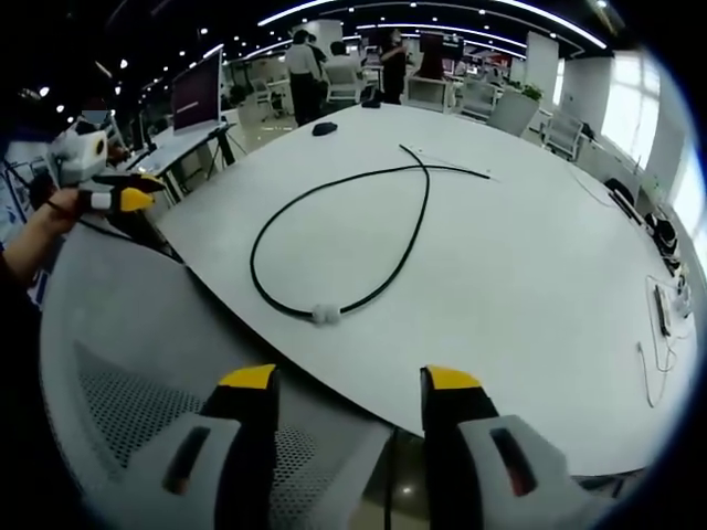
Input: What's the range from the camera to point (268, 228)?
Output: 40.1 cm.
Input: Where along the depth axis is point (203, 261), counting from the camera?
Output: 36.3 cm.
Input: Looking at this photo, what's the depth of point (441, 261)?
Output: 32.8 cm.
Input: Calculate the distance from point (203, 261) to point (197, 123).
Output: 50.7 cm.
Input: What's the extra depth of point (274, 84) beyond point (197, 123)?
Output: 255.0 cm.
Input: how about point (541, 205), is it farther than 20 cm from the camera
Output: Yes.
